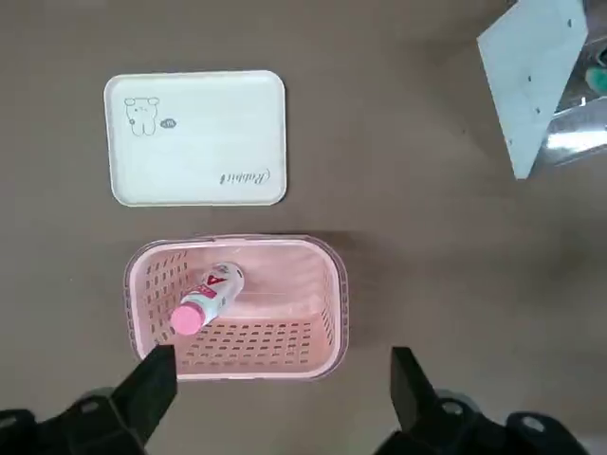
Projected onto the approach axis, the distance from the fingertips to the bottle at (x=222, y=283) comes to 39.2 centimeters.
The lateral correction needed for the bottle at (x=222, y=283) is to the left.
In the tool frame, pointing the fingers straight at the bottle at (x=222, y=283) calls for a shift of 12.3 centimeters to the left and 7.7 centimeters down.
